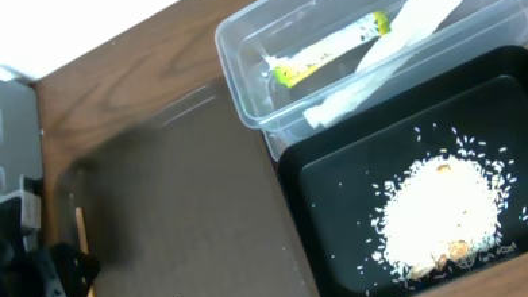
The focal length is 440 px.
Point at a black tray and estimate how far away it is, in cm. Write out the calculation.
Location: (492, 99)
Opposite edges: (410, 89), (479, 268)
Apparent span = √((479 - 410)² + (268 - 89)²) = 192 px
Actual span ≈ 19.0 cm
Depth = focal length · actual span / apparent span = 440 · 19.0 / 192 = 43.5 cm
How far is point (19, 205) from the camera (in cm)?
43.1
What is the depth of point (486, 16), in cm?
37.9
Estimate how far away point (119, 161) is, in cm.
57.8
